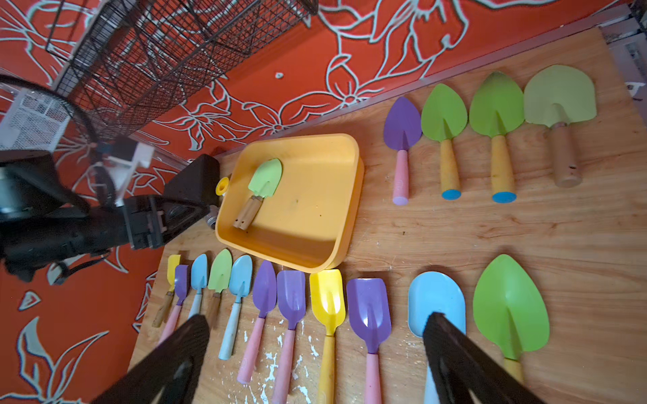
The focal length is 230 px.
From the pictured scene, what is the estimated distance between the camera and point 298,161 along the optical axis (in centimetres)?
57.8

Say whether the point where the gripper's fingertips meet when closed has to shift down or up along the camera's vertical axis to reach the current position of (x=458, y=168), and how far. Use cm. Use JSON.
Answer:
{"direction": "up", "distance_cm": 9.5}

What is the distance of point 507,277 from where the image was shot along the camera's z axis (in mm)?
287

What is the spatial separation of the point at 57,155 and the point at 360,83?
872 millimetres

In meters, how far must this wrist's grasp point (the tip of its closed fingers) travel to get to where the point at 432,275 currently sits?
0.295

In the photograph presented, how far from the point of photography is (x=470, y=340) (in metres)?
0.075

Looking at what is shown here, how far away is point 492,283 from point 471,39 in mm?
389

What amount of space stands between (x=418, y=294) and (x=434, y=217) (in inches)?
4.54

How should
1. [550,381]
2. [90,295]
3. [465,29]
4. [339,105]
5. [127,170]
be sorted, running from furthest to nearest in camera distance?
[90,295] > [339,105] > [465,29] > [127,170] > [550,381]

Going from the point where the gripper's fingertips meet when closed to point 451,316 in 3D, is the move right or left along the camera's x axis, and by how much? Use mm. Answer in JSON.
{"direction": "right", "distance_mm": 184}

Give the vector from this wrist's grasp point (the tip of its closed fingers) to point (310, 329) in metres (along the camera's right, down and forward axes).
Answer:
(-0.011, 0.178, 0.323)

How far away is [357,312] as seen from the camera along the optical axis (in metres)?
0.376

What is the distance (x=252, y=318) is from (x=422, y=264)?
1.222 ft

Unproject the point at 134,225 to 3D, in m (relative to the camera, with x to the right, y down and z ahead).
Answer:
(-0.252, 0.037, 0.315)

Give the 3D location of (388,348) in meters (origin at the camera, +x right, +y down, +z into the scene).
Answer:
(0.108, 0.214, 0.342)

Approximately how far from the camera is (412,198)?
1.302ft

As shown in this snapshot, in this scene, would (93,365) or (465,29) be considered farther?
(93,365)

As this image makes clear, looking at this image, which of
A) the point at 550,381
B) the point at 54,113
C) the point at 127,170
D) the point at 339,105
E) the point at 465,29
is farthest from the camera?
the point at 54,113

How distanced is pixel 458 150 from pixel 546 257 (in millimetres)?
181

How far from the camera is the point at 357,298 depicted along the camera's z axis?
15.00 inches

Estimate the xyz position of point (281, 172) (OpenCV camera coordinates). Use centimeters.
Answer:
(-9.3, -6.1, 59.8)

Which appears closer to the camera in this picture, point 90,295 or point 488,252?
point 488,252

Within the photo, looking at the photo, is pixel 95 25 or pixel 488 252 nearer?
pixel 488 252

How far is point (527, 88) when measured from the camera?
345mm

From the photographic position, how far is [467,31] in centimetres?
39.5

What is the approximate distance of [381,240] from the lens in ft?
1.320

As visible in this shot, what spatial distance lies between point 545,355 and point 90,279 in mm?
1029
